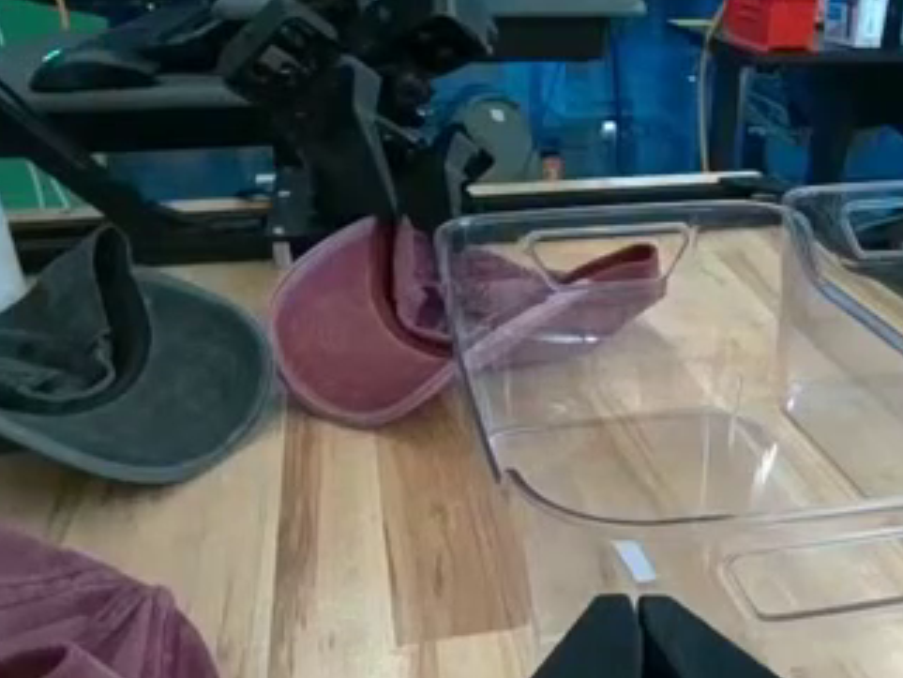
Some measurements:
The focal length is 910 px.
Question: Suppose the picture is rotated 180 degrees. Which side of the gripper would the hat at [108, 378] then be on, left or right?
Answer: right

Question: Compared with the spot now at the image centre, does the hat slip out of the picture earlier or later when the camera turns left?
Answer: later

